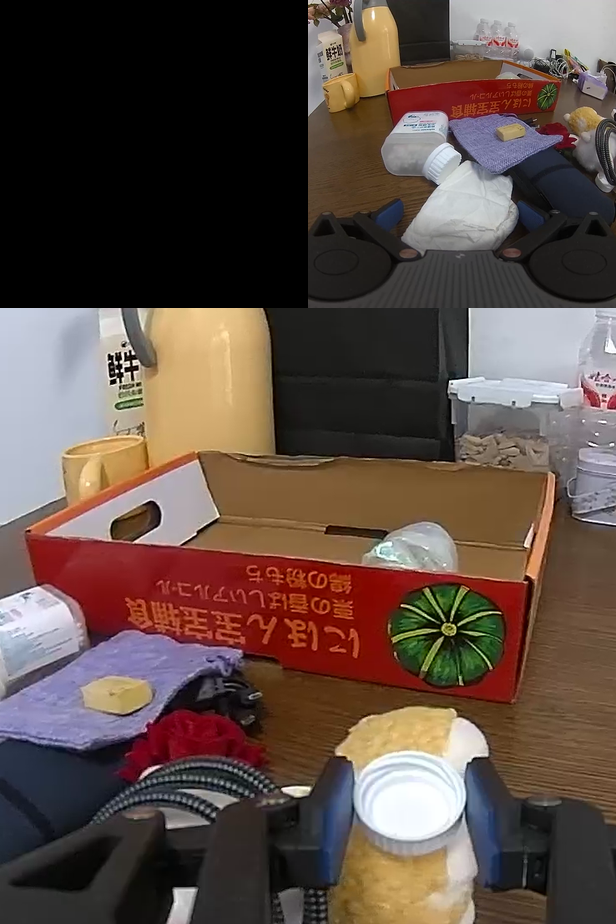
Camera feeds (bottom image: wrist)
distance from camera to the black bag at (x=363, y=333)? 0.621 meters, roughly.
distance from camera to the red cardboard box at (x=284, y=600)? 0.333 meters, roughly.
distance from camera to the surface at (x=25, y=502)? 1.167 meters, roughly.
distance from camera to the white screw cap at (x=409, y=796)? 0.131 meters, roughly.
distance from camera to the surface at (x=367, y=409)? 0.654 meters, roughly.
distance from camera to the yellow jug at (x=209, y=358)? 0.569 meters, roughly.
